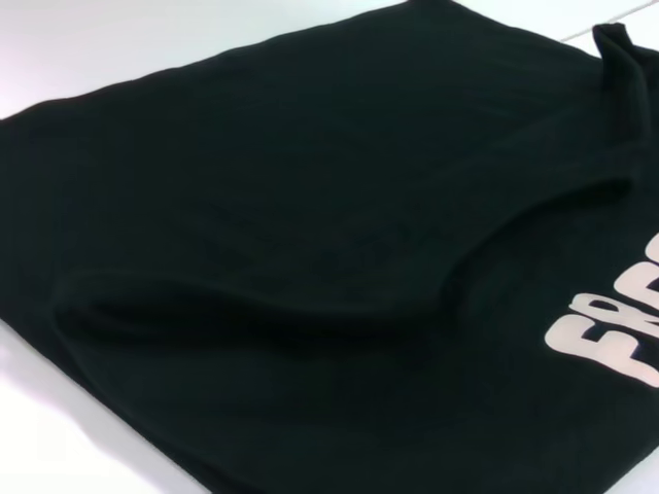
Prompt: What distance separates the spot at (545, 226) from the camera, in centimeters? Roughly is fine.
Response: 36 cm.

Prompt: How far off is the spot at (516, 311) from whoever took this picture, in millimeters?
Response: 309 mm.

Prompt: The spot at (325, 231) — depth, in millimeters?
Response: 355 mm.

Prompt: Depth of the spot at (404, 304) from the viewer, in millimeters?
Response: 300 mm.

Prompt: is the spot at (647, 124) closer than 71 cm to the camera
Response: Yes.

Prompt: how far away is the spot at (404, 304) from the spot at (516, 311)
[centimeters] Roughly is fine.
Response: 6 cm.

